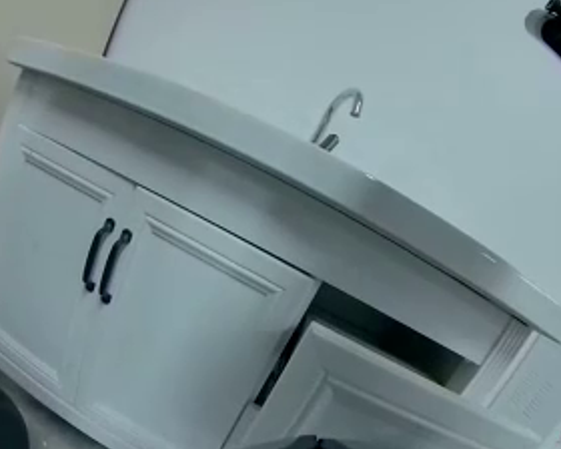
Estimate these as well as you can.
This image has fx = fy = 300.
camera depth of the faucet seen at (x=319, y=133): 78.0cm
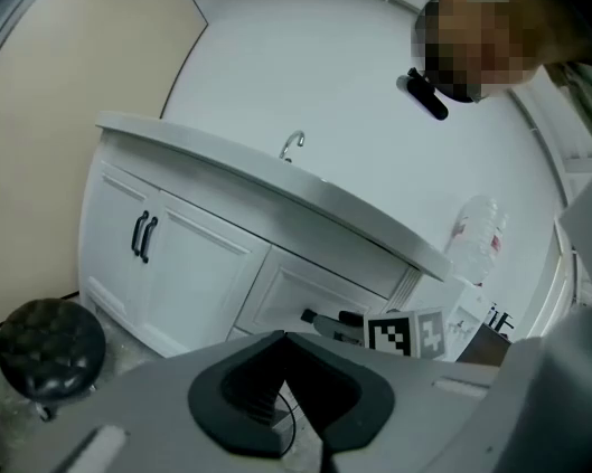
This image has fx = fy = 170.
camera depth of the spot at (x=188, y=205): 31.7cm
